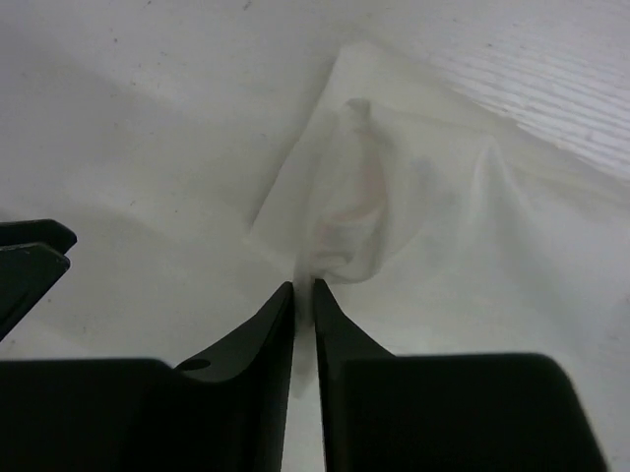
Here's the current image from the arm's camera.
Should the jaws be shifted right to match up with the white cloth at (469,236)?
yep

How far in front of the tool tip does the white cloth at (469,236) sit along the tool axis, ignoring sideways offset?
I'd say 3.9 cm.

